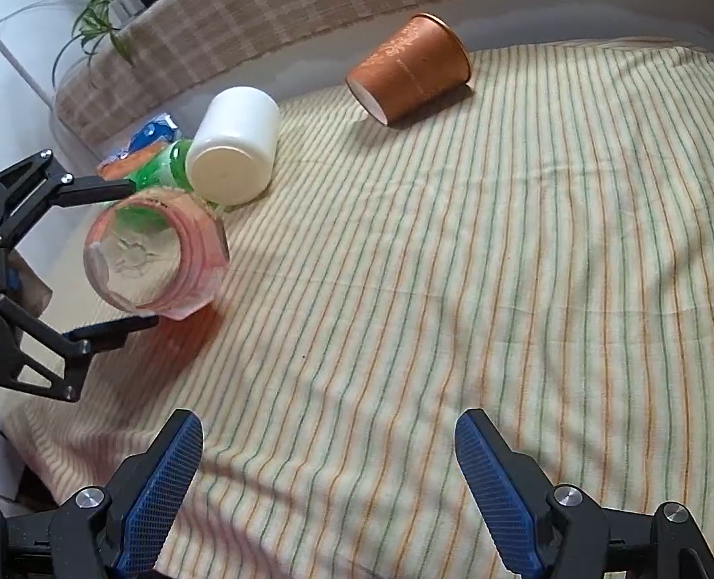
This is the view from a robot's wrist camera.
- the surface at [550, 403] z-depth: 14 cm
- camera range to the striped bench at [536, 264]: 18 cm
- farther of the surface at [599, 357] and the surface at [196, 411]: the surface at [196, 411]
